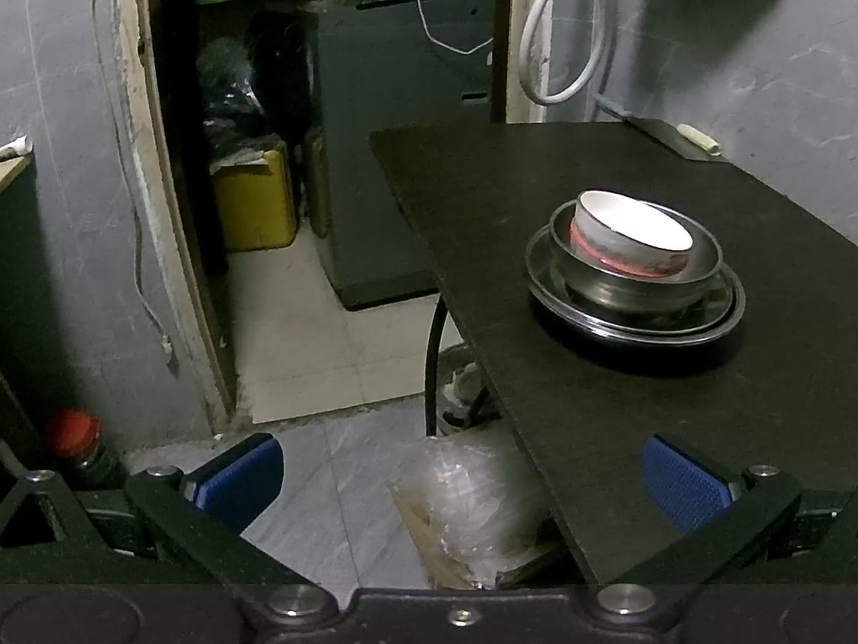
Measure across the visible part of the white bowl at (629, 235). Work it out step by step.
True size: about 8.3 cm
Edges: (573, 217), (689, 255)
Size in the image = sqrt((689 - 573)^2 + (255 - 217)^2) = 122 px
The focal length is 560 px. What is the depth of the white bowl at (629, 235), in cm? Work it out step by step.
Distance = focal length * true size / size in the image = 560 * 8.3 / 122 = 38.1 cm
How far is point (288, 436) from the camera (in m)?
1.259
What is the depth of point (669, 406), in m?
0.322
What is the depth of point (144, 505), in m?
0.077
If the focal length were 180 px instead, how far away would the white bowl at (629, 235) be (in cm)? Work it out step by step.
Distance = focal length * true size / size in the image = 180 * 8.3 / 122 = 12.2 cm
